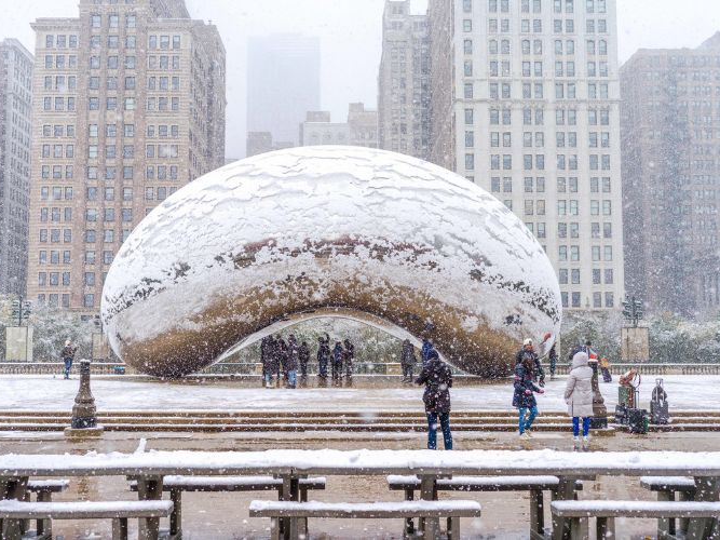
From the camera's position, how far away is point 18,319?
3660cm

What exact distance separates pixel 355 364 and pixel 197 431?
15.1 m

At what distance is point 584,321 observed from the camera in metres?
47.8

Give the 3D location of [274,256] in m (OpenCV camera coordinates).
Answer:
(-2.09, -0.33, 18.01)

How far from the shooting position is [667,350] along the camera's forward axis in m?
41.3

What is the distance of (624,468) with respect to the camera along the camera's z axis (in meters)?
5.33

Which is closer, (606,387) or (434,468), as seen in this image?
(434,468)

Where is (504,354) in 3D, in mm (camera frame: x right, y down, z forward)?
(3743, 2194, 19253)

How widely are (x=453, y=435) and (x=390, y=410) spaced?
1.51 meters

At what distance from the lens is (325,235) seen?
1798 centimetres

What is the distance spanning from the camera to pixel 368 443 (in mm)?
10916

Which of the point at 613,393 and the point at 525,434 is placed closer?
the point at 525,434

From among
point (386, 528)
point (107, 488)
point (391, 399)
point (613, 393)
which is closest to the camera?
point (386, 528)

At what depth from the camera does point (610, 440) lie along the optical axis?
37.0ft

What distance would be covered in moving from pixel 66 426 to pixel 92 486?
511 cm

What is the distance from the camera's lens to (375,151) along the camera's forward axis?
67.0 ft

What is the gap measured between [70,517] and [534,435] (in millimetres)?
8553

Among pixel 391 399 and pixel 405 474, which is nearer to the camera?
pixel 405 474

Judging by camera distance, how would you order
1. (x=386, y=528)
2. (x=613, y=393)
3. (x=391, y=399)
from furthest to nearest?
(x=613, y=393) > (x=391, y=399) > (x=386, y=528)

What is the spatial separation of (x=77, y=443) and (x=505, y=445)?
247 inches

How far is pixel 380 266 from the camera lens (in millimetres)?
17978

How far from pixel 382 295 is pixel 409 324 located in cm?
114

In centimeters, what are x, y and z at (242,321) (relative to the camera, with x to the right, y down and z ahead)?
(-300, 131, 1874)
